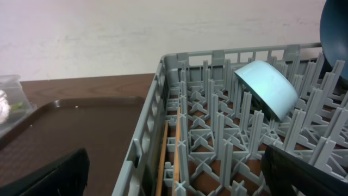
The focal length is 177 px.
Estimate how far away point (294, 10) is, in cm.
48.8
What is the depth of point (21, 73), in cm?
65.7
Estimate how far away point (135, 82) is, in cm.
56.5
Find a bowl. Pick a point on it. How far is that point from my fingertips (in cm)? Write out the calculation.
Where the fingertips would meet: at (172, 162), depth ≈ 9.5 cm
Bowl: at (269, 89), depth ≈ 27.5 cm
Forward = object depth - fingertip depth = 27.5 - 9.5 = 18.0 cm
Right of the fingertips ≈ 15.2 cm
Down from the fingertips ≈ -4.6 cm
Distance = √(forward² + right² + down²) = √(18.0² + 15.2² + (-4.6)²) = 24.0 cm
